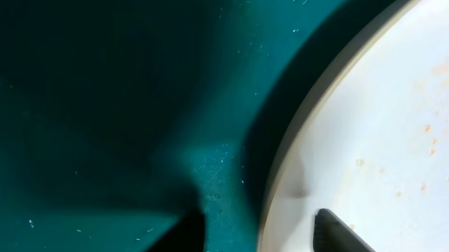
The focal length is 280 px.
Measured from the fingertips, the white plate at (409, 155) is 0.07 metres away.
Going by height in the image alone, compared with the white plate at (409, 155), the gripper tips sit lower.
